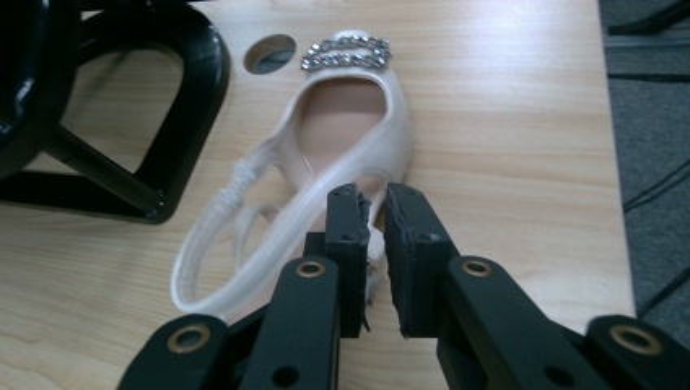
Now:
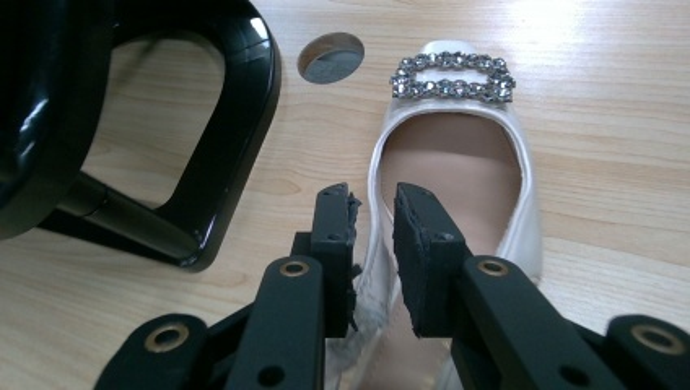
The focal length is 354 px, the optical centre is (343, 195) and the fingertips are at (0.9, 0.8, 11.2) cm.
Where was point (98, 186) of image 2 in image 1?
[74, 138]
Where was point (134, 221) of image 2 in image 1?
[103, 171]
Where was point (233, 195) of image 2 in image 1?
[189, 164]
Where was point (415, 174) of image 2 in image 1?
[324, 130]
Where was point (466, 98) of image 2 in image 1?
[352, 66]
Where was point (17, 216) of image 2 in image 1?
[13, 156]
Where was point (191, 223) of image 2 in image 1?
[155, 185]
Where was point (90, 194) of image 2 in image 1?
[67, 144]
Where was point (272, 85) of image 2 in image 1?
[221, 77]
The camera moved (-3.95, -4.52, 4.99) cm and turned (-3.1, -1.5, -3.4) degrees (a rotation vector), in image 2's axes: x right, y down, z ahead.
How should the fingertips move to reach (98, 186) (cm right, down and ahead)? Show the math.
In image 1: (74, 138)
Lens distortion: small
With the camera's turn undone = (74, 138) rotated by (3.1, 1.5, 3.4) degrees = (90, 104)
Disparity in y = 104 − 186 = -82 px
Pixels from centre = 104 − 195 = -91 px
Depth = (focal length × move down − pixels from centre × move ahead) / disparity = (354 × (-4.52) − (-91) × 4.99) / (-82) = (-1600.08 − (-454.09)) / (-82) = -1145.99 / (-82) = 14.0 cm
Right of the camera = (x − centre x) × depth / focal length = (98 − 343) × 14.0 / 354 = -9.7 cm
Down from the camera = (y − centre y) × depth / focal length = (186 − 195) × 14.0 / 354 = -0.4 cm
From the fingertips = (right, down, depth) − fingertips = (-9.7, -0.4, 14.0) − (0.9, 0.8, 11.2) = (-10.6, -1.2, 2.8) cm
Between the fingers? no
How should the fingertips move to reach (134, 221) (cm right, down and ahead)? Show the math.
In image 1: (103, 171)
Lens distortion: small
With the camera's turn undone = (103, 171) rotated by (3.1, 1.5, 3.4) degrees = (117, 138)
Disparity in y = 138 − 221 = -83 px
Pixels from centre = 138 − 195 = -57 px
Depth = (focal length × move down − pixels from centre × move ahead) / disparity = (354 × (-4.52) − (-57) × 4.99) / (-83) = (-1600.08 − (-284.43)) / (-83) = -1315.65 / (-83) = 15.9 cm
Right of the camera = (x − centre x) × depth / focal length = (134 − 343) × 15.9 / 354 = -9.4 cm
Down from the camera = (y − centre y) × depth / focal length = (221 − 195) × 15.9 / 354 = 1.2 cm
From the fingertips = (right, down, depth) − fingertips = (-9.4, 1.2, 15.9) − (0.9, 0.8, 11.2) = (-10.3, 0.4, 4.7) cm
Between the fingers? no
